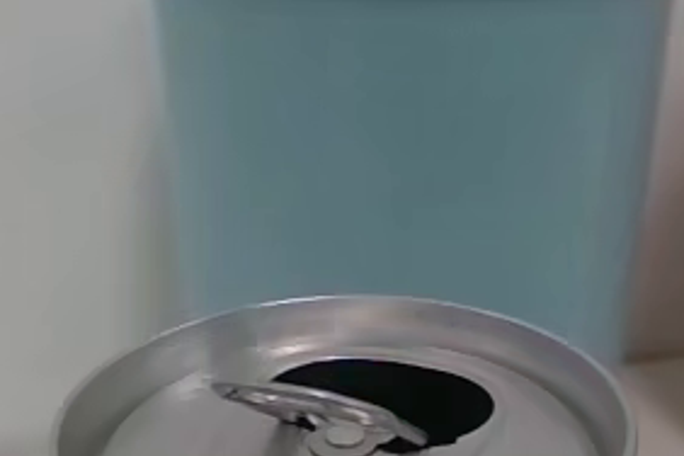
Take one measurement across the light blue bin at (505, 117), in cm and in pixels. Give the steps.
Physical size ≈ 14.5 cm
Edge pixels: (167, 94), (649, 148)
Size in the image = √((649 - 167)² + (148 - 94)²) = 485 px
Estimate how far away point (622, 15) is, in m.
0.247
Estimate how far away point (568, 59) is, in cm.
24.3
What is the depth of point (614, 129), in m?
0.266
